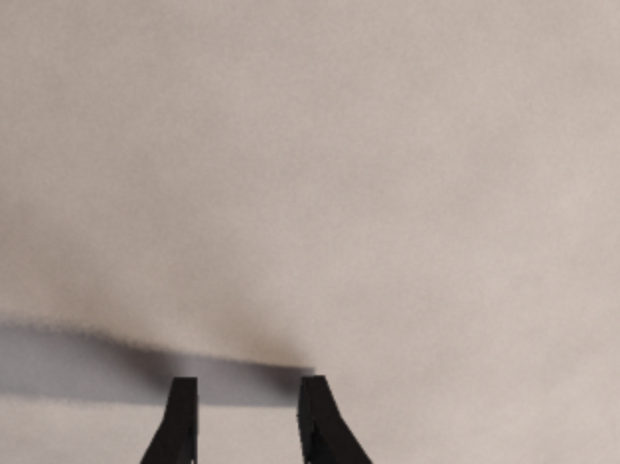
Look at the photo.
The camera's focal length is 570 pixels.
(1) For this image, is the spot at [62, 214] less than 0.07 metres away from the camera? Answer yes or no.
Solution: no
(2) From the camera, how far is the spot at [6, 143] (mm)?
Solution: approx. 116 millimetres
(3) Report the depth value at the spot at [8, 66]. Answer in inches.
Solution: approx. 4.3 inches
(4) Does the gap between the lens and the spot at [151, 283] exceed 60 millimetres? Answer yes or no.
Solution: yes
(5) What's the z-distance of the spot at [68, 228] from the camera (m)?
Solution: approx. 0.129 metres
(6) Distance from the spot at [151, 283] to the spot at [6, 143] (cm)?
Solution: approx. 4.9 centimetres
